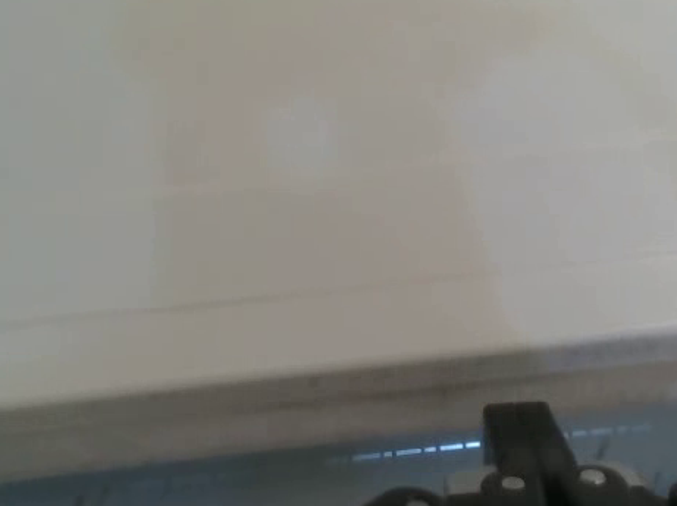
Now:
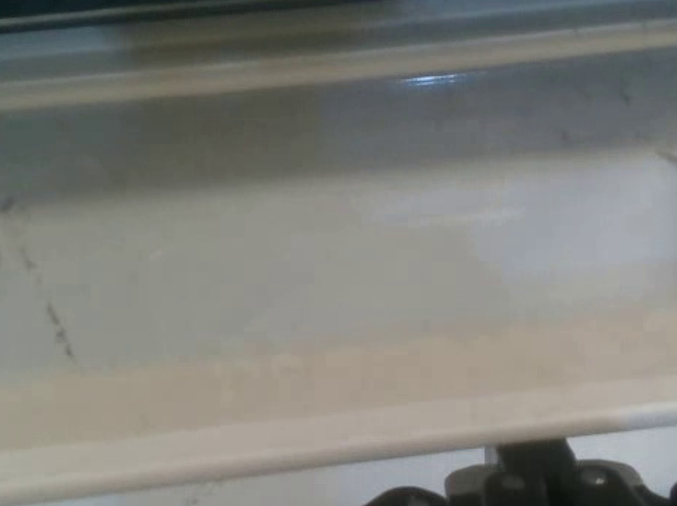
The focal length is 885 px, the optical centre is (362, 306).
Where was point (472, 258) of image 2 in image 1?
out of view
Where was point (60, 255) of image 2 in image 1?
out of view
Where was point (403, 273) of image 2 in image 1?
out of view
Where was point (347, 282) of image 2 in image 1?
out of view
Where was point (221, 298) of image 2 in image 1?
out of view
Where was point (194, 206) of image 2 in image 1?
out of view
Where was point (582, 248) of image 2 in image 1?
out of view
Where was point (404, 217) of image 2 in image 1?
out of view
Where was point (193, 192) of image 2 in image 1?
out of view
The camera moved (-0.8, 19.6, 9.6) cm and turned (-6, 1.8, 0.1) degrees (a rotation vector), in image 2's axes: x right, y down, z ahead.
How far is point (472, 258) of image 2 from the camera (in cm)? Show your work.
Same point in image 1: out of view, so can't triangulate
Depth ≈ 37.2 cm
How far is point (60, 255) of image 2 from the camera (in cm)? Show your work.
Same point in image 1: out of view, so can't triangulate
Depth ≈ 37.3 cm
